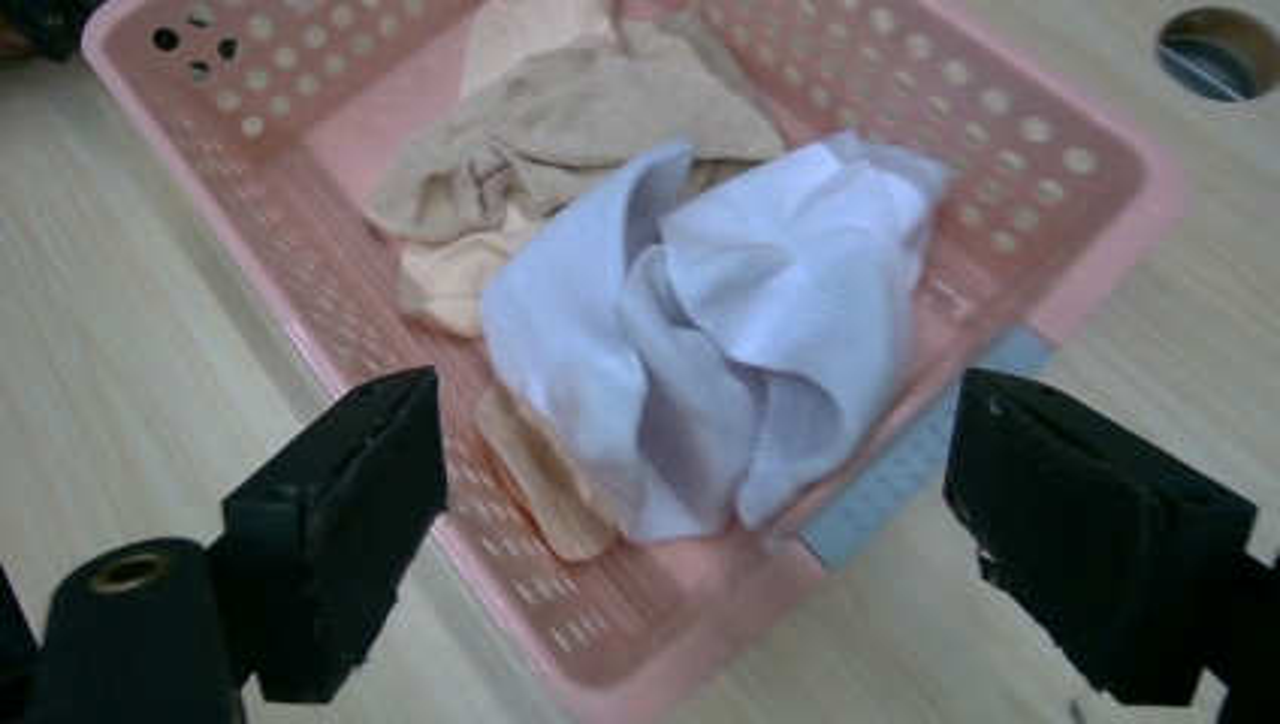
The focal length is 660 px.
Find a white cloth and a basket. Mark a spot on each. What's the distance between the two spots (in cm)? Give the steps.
White cloth: at (698, 333), depth ≈ 21.4 cm
Basket: at (279, 92), depth ≈ 28.2 cm
Difference in the image plane ≈ 20.6 cm
Depth difference = 28.2 - 21.4 = 6.8 cm
Straight-line distance = √(difference in the image plane² + depth difference²) = √(20.6² + 6.8²) = 21.7 cm
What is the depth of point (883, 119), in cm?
24.0
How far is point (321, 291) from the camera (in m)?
0.229
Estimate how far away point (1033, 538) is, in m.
0.078
